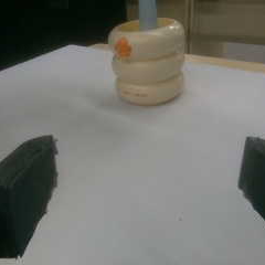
the cup @ (146, 61) span across: 9.4 centimetres.
camera-to-cup @ (146, 61) distance: 30.3 centimetres.
